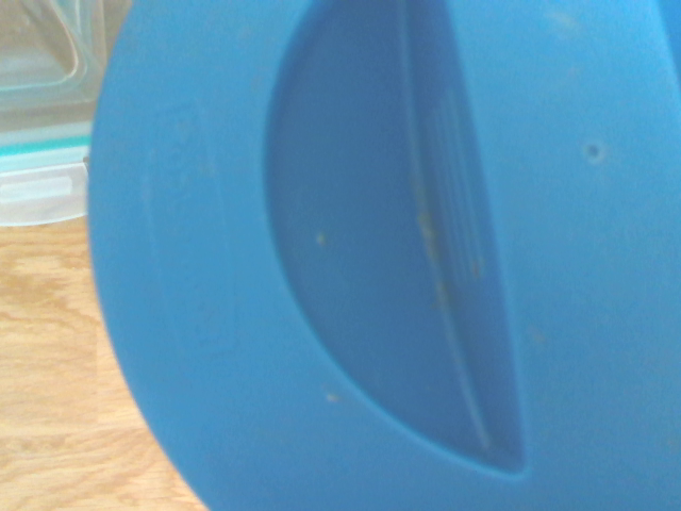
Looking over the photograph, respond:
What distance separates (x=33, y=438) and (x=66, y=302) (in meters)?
0.066

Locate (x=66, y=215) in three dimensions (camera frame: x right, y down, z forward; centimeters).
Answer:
(-11.9, -1.5, 28.1)

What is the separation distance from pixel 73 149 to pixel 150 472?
0.155 metres

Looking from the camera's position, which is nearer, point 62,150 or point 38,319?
point 62,150

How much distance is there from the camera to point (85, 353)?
31.8 cm

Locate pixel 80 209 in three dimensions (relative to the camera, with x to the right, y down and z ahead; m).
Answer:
(-0.113, -0.018, 0.281)

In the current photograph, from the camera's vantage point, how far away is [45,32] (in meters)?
0.274

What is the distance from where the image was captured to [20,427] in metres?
0.312

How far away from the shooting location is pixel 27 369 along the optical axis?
316 millimetres

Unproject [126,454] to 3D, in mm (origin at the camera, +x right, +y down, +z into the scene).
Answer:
(-103, 98, 312)

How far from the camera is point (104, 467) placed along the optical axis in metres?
0.311

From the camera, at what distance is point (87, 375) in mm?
317

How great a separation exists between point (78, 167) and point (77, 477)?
0.488ft

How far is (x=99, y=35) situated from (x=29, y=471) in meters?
0.204

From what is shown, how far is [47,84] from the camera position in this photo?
10.73 inches

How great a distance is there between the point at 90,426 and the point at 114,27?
0.185m

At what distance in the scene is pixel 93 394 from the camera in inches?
12.42

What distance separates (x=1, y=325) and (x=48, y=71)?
12.8 cm

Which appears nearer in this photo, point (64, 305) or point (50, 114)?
point (50, 114)

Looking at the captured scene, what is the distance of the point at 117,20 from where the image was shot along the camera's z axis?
27.6 cm
